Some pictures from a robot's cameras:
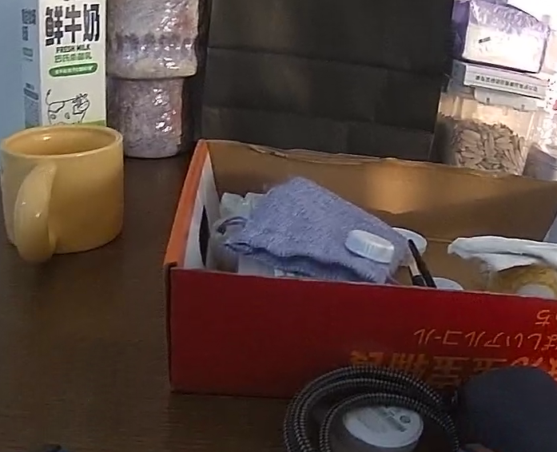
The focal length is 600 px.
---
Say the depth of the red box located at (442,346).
27.9 centimeters
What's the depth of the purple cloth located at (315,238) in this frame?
34.5 centimeters
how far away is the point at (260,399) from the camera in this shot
29.0 centimeters
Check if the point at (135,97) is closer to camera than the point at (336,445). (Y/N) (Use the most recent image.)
N
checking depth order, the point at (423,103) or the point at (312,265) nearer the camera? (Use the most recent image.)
the point at (312,265)
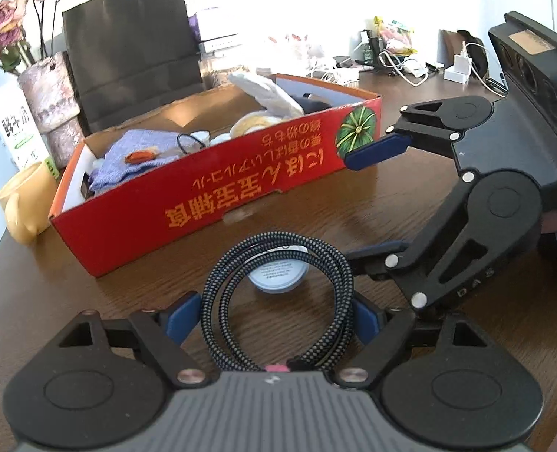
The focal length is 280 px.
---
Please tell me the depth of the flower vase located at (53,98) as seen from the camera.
35.4 centimeters
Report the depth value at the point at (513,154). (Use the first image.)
64.7 centimeters
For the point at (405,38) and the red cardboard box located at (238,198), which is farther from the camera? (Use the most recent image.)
the point at (405,38)
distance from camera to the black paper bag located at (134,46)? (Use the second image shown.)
39.9 centimeters
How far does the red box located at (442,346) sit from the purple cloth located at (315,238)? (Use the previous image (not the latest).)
10.2 centimeters
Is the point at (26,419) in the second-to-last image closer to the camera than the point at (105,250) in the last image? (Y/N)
N
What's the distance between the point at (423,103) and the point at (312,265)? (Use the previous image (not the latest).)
37.1 centimeters
